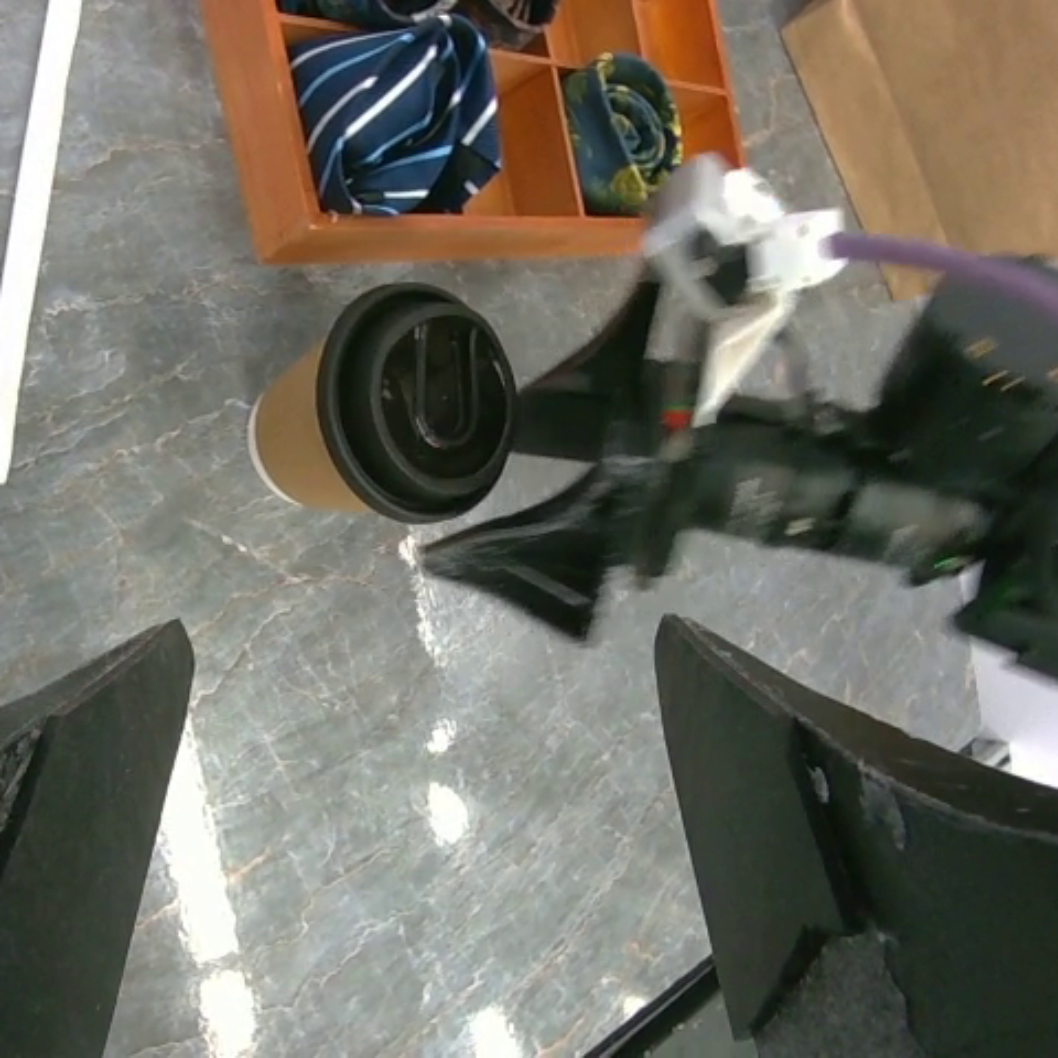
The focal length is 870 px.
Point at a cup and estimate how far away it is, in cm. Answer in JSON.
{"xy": [389, 419], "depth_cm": 30.4}
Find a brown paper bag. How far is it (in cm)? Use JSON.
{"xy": [968, 111], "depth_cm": 65.2}
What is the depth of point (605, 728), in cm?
50.8
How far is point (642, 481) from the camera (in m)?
0.280
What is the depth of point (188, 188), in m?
0.375
